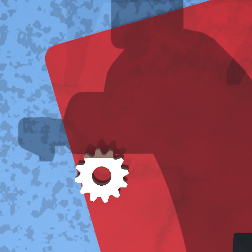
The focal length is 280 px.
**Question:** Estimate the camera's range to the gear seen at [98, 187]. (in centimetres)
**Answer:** approx. 20.2 centimeters

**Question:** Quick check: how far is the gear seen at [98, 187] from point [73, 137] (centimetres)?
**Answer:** approx. 4.1 centimeters

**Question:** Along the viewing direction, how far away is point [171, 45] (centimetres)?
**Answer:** approx. 20.8 centimeters

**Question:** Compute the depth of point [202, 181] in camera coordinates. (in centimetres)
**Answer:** approx. 21.5 centimeters

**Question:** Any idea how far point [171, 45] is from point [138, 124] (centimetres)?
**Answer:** approx. 6.3 centimeters

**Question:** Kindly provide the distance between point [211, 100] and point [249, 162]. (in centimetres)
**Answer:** approx. 5.5 centimeters

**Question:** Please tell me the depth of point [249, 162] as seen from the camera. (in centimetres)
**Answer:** approx. 21.6 centimeters

